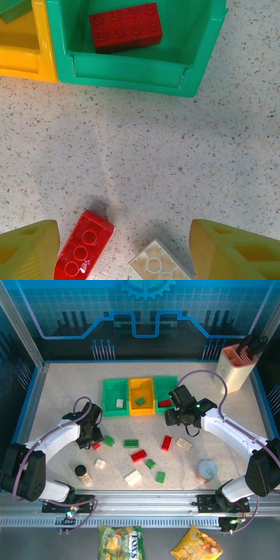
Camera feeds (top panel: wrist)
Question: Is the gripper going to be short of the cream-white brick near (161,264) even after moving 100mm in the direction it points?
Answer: no

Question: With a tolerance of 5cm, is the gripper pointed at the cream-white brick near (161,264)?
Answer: no

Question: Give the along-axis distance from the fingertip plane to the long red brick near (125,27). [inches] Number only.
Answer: 6.7

